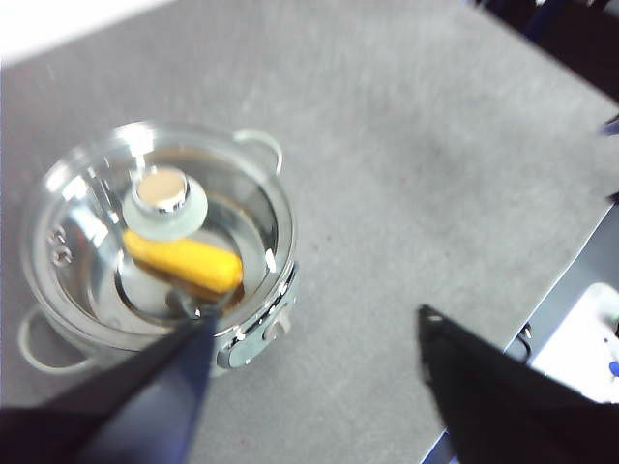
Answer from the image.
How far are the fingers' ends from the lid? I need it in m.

0.371 metres

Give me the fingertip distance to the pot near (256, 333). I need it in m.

0.288 metres

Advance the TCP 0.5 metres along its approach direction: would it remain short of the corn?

no

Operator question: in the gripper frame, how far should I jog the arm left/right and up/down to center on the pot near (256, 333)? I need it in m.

0.055 metres left, 0.158 metres down

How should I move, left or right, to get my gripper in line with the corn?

left

